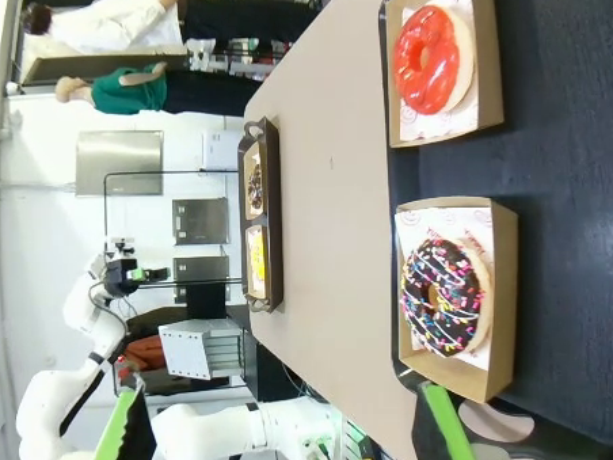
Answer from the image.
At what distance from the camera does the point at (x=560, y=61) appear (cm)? approx. 28.6 centimetres
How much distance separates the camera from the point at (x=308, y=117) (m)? approx. 0.774 metres
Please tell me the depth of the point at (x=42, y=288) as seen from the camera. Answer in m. approx. 4.017 metres
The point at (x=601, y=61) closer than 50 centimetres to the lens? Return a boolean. true
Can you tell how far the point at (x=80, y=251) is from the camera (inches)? approx. 163.4 inches
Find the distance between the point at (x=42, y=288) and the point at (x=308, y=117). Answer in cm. approx. 409.5 centimetres
